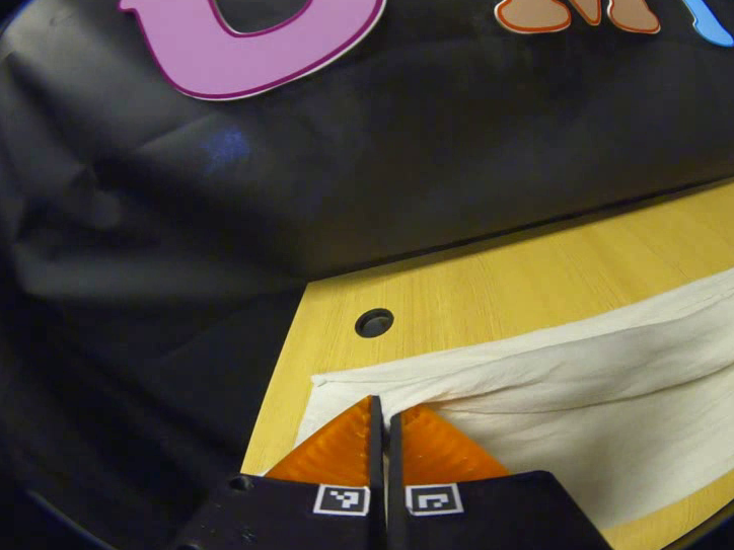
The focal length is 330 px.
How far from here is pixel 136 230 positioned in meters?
0.394

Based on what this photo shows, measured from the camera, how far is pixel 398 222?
1.347 ft

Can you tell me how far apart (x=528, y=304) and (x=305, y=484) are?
0.317 metres

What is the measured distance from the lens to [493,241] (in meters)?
0.436

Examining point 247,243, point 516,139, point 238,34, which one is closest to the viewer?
point 238,34

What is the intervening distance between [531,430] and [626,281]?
0.253 meters

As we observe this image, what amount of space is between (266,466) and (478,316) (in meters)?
0.293

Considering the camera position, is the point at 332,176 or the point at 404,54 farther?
the point at 332,176

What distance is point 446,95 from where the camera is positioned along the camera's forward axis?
0.286 metres

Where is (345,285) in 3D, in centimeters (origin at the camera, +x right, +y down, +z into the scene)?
(-3.3, 1.7, 48.3)

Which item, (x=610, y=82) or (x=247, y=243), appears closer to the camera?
(x=610, y=82)

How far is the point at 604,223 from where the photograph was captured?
37.2 centimetres

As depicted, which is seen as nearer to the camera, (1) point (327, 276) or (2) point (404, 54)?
(2) point (404, 54)

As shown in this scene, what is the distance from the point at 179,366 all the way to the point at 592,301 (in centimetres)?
61.9

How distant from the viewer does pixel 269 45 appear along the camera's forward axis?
0.784ft

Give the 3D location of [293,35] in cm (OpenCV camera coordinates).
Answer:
(-7.9, -26.7, 23.3)

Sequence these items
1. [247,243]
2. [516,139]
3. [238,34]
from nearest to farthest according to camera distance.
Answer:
1. [238,34]
2. [516,139]
3. [247,243]

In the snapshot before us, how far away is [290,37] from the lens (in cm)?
23.4

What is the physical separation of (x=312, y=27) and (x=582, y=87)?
310 millimetres

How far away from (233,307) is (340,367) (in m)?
0.244

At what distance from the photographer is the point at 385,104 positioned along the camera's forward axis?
298 mm

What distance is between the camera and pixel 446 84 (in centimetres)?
27.7

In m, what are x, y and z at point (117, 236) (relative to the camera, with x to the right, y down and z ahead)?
(-0.387, -0.060, 0.389)
